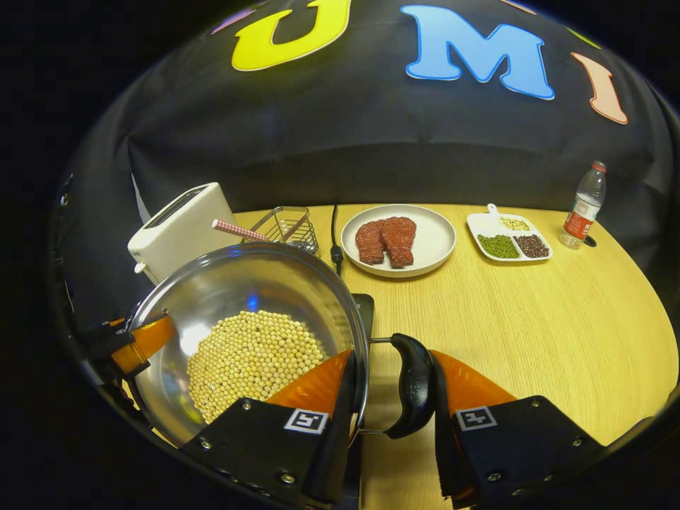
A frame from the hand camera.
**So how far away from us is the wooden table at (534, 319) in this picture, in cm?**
approx. 22.3 centimetres

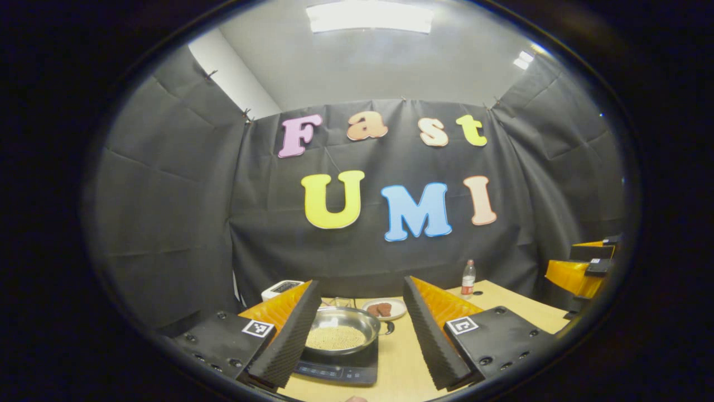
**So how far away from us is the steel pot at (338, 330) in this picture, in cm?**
approx. 47.1 centimetres

